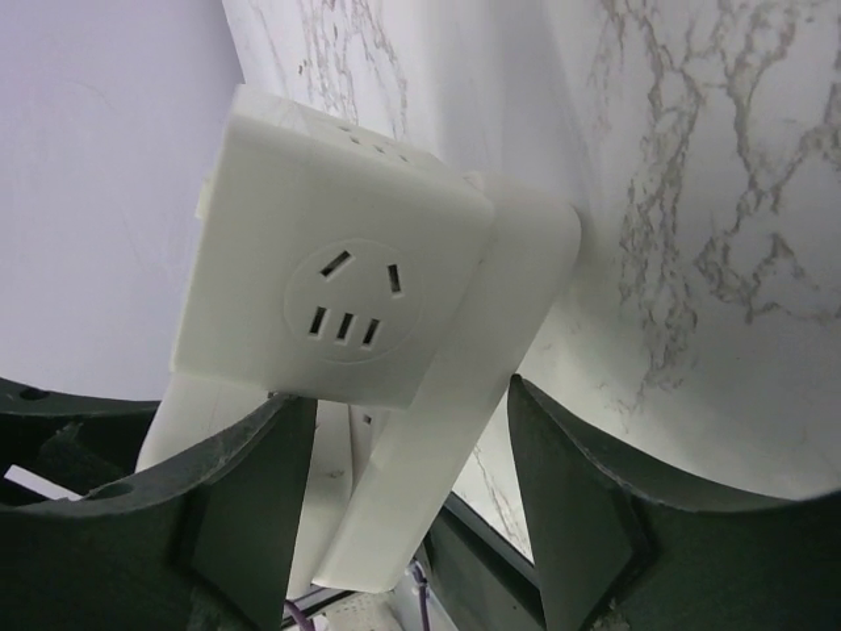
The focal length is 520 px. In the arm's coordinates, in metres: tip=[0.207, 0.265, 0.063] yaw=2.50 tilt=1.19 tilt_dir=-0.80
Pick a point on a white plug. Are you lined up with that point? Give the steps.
White plug: pixel (369, 276)
Going straight down, the gripper lands at: (562, 340)
Error right in the image ≈ 0.005 m (measured parallel to the ground, though from here the point appears left of the landing spot)
Error up in the image ≈ 0.047 m
Image right, in the arm's axes = (cos(yaw), sin(yaw)) = (cos(2.50), sin(2.50)) = (-0.801, 0.598)
Image up, in the arm's axes = (-sin(yaw), cos(yaw)) = (-0.598, -0.801)
Move = error right * image right + error up * image up = 0.005 * (-0.801, 0.598) + 0.047 * (-0.598, -0.801) = (-0.032, -0.035) m
Target = tip + move = (0.207, 0.265) + (-0.032, -0.035) = (0.175, 0.230) m
Length of the move = sqrt((-0.032)^2 + (-0.035)^2) = 0.047 m
Lined up (within 0.02 m)? 0.047 >= 0.02, so no
